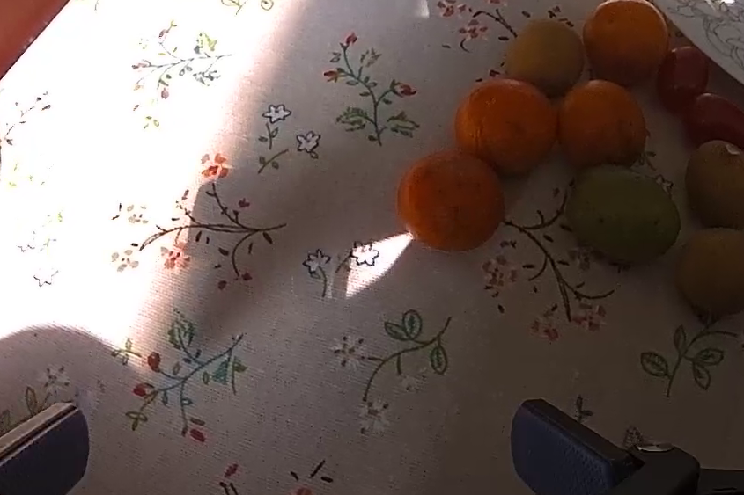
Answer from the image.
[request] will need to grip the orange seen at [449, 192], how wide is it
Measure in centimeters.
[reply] 3.2
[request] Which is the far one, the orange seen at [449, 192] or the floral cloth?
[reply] floral cloth
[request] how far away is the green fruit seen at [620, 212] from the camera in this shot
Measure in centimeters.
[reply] 17.7
